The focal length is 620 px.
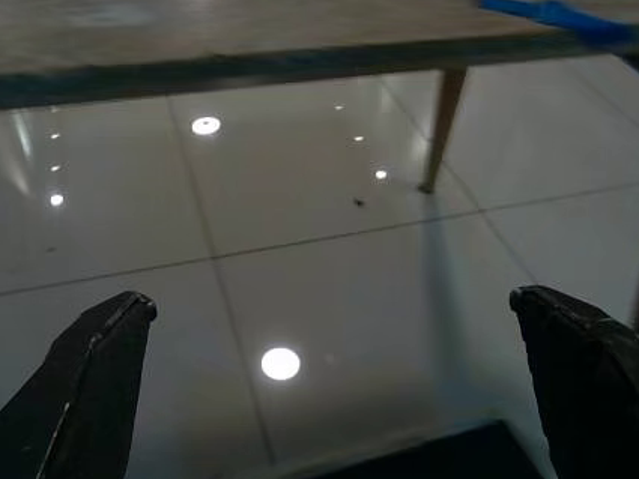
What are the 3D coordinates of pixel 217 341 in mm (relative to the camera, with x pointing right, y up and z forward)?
(-161, -161, 959)

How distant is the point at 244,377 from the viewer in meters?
0.919

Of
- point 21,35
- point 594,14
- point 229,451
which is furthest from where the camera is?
point 229,451

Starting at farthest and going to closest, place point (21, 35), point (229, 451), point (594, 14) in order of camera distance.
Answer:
point (229, 451), point (594, 14), point (21, 35)

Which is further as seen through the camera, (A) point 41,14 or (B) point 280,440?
(B) point 280,440

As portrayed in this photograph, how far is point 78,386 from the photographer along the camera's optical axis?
83 millimetres

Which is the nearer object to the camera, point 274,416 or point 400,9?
point 400,9

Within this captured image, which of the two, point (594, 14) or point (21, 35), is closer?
point (21, 35)

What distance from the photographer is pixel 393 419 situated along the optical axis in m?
0.889

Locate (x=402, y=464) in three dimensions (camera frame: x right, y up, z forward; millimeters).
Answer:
(111, -305, 840)

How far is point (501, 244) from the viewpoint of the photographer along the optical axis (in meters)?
1.175

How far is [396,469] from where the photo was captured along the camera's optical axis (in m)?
0.834

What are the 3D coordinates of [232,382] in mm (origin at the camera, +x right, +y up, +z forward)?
(-131, -213, 911)

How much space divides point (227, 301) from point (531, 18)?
801 millimetres

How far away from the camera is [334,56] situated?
0.254 meters

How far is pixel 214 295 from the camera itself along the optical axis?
1025 mm

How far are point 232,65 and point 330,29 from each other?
47 millimetres

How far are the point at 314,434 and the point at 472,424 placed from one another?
0.750 feet

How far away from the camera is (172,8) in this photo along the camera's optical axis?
0.258 m

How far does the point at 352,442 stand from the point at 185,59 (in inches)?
28.47

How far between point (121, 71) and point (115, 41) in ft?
0.053

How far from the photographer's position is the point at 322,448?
0.848m

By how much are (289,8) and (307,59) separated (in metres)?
0.034
